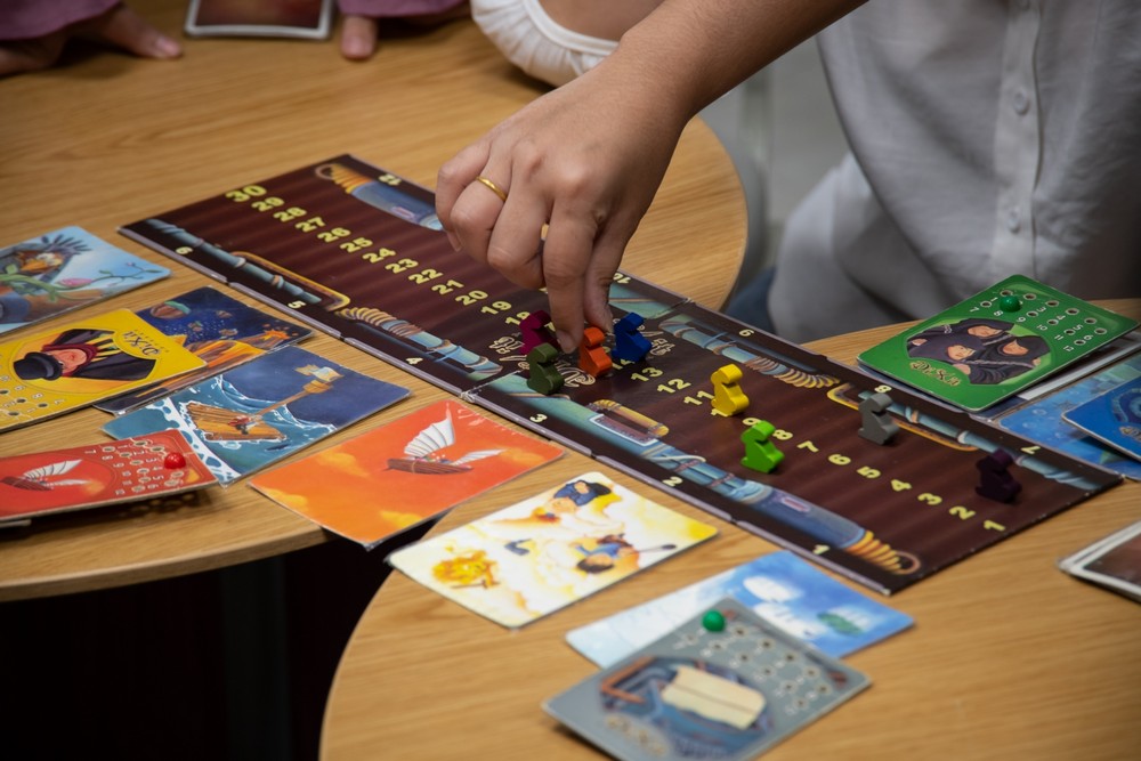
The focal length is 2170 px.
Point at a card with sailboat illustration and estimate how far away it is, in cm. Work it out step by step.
Position in the image: (405, 472)
Endpoints: (266, 495), (558, 447)
Size in the image = sqrt((558 - 266)^2 + (495 - 447)^2) = 296 px
Real size ≈ 11.3 cm
Depth = focal length * real size / size in the image = 2170 * 11.3 / 296 = 82.8 cm
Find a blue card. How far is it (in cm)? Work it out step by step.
Position in the image: (766, 598)
Endpoints: (567, 636), (906, 615)
Size in the image = sqrt((906 - 567)^2 + (636 - 615)^2) = 340 px
Real size ≈ 11.6 cm
Depth = focal length * real size / size in the image = 2170 * 11.6 / 340 = 74.0 cm
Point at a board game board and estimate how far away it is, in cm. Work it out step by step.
Position in the image: (636, 409)
Endpoints: (136, 224), (1026, 525)
Size in the image = sqrt((1026 - 136)^2 + (525 - 224)^2) = 940 px
Real size ≈ 37.6 cm
Depth = focal length * real size / size in the image = 2170 * 37.6 / 940 = 86.8 cm
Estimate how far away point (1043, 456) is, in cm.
81.5
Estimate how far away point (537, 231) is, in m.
0.86
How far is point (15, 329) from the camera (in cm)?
93.3
